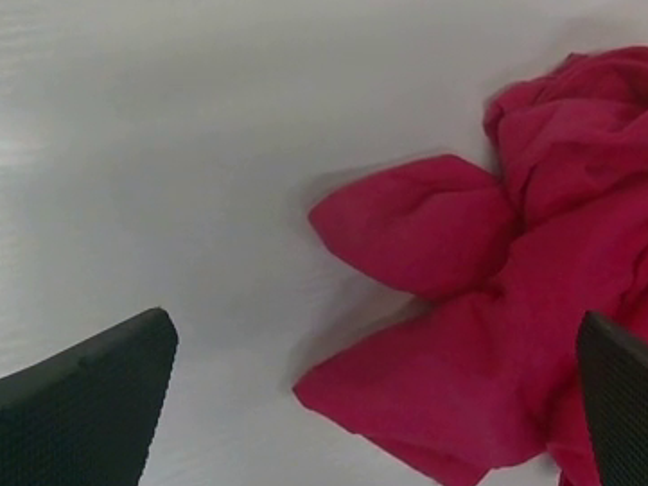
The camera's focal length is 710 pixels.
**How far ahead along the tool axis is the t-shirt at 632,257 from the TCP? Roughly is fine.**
11 centimeters

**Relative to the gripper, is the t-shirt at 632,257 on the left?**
nope

